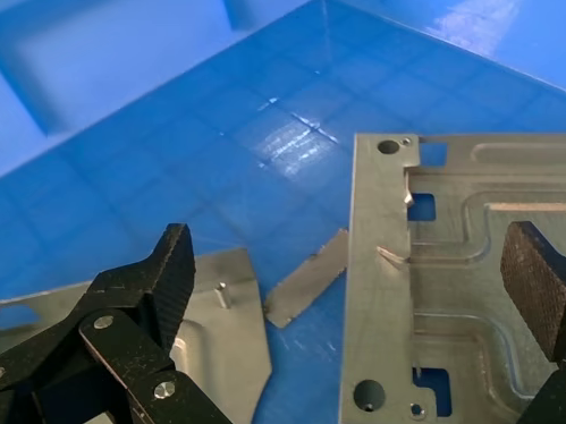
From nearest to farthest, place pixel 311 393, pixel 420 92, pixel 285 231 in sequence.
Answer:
pixel 311 393, pixel 285 231, pixel 420 92

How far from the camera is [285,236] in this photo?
0.907 ft

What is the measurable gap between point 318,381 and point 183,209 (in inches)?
5.33

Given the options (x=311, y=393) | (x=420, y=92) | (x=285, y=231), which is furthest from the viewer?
(x=420, y=92)

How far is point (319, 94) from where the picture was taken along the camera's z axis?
357 millimetres

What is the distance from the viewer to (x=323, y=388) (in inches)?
8.66

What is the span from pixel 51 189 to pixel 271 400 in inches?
8.36

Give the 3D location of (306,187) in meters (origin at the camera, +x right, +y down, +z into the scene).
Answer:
(0.015, -0.015, 0.298)

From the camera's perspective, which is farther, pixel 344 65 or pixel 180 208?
pixel 344 65

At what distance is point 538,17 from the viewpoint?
0.303 metres

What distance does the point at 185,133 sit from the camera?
1.154 feet

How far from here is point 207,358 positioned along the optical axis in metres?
0.233

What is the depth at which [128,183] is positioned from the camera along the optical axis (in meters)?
0.328

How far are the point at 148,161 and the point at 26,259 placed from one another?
9.5cm

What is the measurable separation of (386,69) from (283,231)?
0.541ft

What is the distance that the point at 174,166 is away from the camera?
0.330m

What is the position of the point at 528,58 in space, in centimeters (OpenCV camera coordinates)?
(16.7, -10.5, 32.5)

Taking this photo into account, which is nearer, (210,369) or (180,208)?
(210,369)

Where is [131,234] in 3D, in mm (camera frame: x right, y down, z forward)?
(-89, 13, 297)

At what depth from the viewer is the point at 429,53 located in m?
0.368

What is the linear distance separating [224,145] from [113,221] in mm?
86

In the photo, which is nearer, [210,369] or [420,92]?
[210,369]

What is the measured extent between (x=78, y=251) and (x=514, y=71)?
31.1cm
